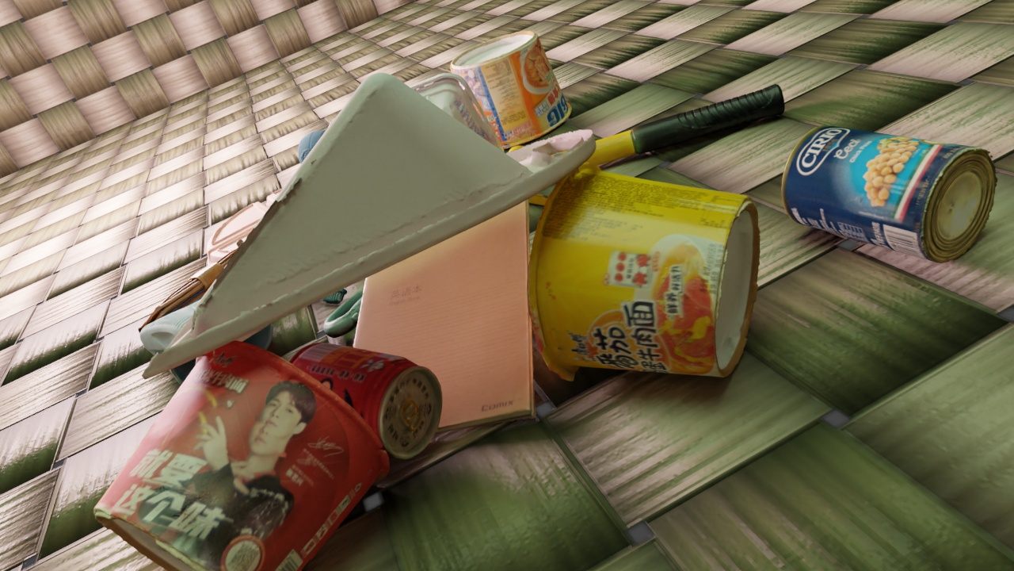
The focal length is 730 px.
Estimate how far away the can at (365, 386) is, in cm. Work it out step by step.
Opposite edges: (310, 344), (423, 449)
Physical size ≈ 10.3 cm
Size in pixels = sqrt((423 - 310)^2 + (449 - 344)^2) = 154 px
Depth = focal length * physical size / size in pixels = 730 * 10.3 / 154 = 48.8 cm
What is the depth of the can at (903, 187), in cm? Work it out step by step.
Opposite edges: (782, 177), (991, 210)
Physical size ≈ 14.5 cm
Size in pixels = sqrt((991 - 782)^2 + (210 - 177)^2) = 212 px
Depth = focal length * physical size / size in pixels = 730 * 14.5 / 212 = 49.9 cm
